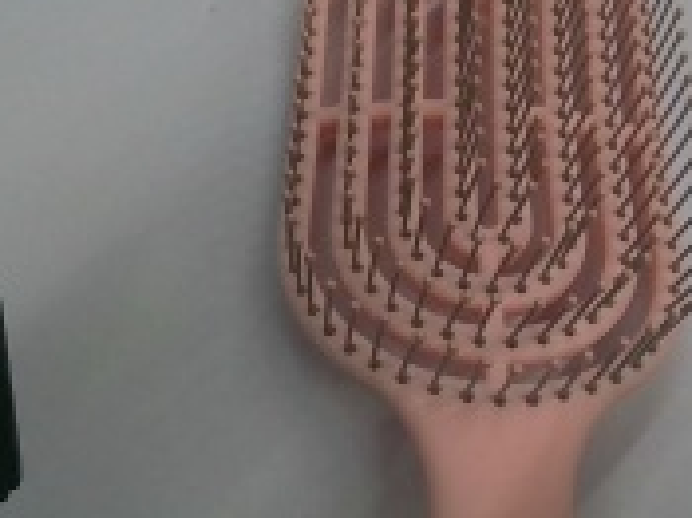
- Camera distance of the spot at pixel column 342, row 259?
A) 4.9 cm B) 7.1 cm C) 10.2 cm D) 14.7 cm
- D) 14.7 cm
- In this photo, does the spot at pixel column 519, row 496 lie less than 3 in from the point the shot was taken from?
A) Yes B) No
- B) No
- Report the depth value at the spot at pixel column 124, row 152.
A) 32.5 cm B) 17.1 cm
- B) 17.1 cm
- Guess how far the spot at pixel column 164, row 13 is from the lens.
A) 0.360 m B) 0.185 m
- B) 0.185 m
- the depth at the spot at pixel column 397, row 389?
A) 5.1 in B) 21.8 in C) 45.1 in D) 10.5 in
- A) 5.1 in
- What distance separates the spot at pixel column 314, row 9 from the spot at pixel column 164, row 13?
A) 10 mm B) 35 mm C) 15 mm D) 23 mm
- B) 35 mm
